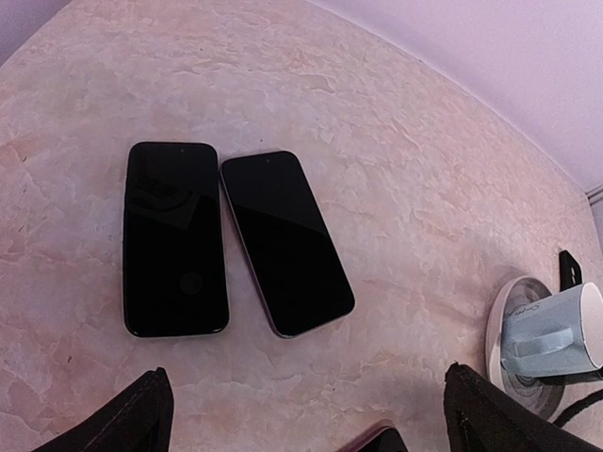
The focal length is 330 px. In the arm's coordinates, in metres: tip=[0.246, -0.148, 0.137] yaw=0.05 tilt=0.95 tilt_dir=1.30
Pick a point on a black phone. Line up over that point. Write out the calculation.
Black phone: pixel (174, 275)
Spot straight below the gripper: (227, 379)
Gap right in the image ≈ -0.041 m
Gap up in the image ≈ 0.067 m
Image right, in the arm's axes = (cos(yaw), sin(yaw)) = (cos(0.05), sin(0.05)) = (0.999, 0.050)
Image up, in the arm's axes = (-sin(yaw), cos(yaw)) = (-0.050, 0.999)
Move = gap right × image right + gap up × image up = -0.041 × (0.999, 0.050) + 0.067 × (-0.050, 0.999) = (-0.044, 0.065) m
Target = tip + move = (0.246, -0.148) + (-0.044, 0.065) = (0.202, -0.083) m
Length of the move = √((-0.044)² + 0.065²) = 0.078 m
Lined up before moving (within 0.02 m)? 0.078 ≥ 0.02, so no
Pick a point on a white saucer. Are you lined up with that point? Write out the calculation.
White saucer: pixel (541, 397)
Spot straight below the gripper: (227, 379)
Gap right in the image ≈ 0.369 m
Gap up in the image ≈ -0.066 m
Image right, in the arm's axes = (cos(yaw), sin(yaw)) = (cos(0.05), sin(0.05)) = (0.999, 0.050)
Image up, in the arm's axes = (-sin(yaw), cos(yaw)) = (-0.050, 0.999)
Move = gap right × image right + gap up × image up = 0.369 × (0.999, 0.050) + (-0.066) × (-0.050, 0.999) = (0.372, -0.047) m
Target = tip + move = (0.246, -0.148) + (0.372, -0.047) = (0.618, -0.195) m
Length of the move = √(0.372² + (-0.047)²) = 0.375 m
Lined up (within 0.02 m)? 0.375 ≥ 0.02, so no
